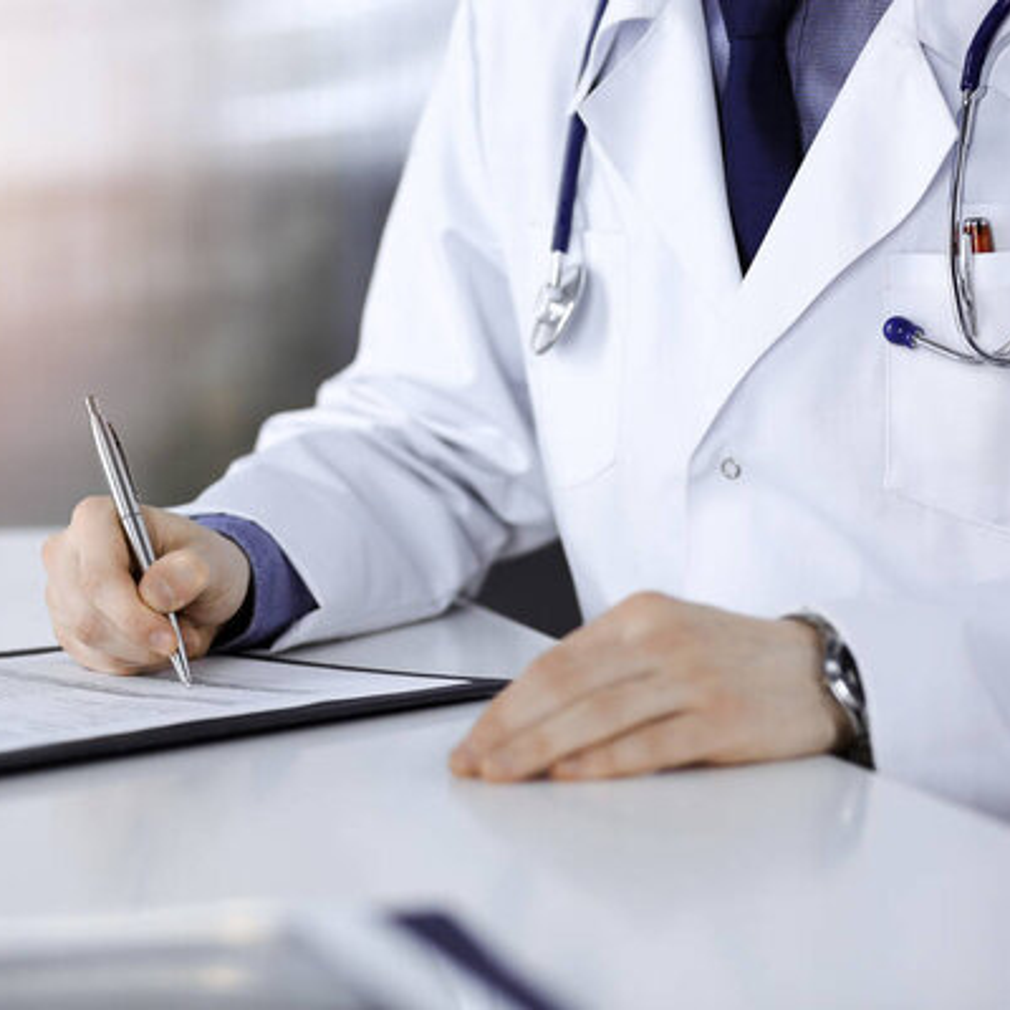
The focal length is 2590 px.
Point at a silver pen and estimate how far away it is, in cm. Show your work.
Pixel: (132, 518)
Opposite edges: (89, 397), (190, 685)
Size in the image = sqrt((190 - 89)^2 + (685 - 397)^2) = 305 px
True size ≈ 14.1 cm
Distance = focal length * true size / size in the image = 2590 * 14.1 / 305 = 119.7 cm
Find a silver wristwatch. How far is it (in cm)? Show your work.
Pixel: (839, 675)
Opposite edges: (809, 612), (867, 741)
Size in the image = sqrt((867 - 809)^2 + (741 - 612)^2) = 141 px
True size ≈ 5.7 cm
Distance = focal length * true size / size in the image = 2590 * 5.7 / 141 = 104.7 cm
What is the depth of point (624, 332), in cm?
139.8
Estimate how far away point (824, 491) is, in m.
1.311
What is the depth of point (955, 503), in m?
1.287
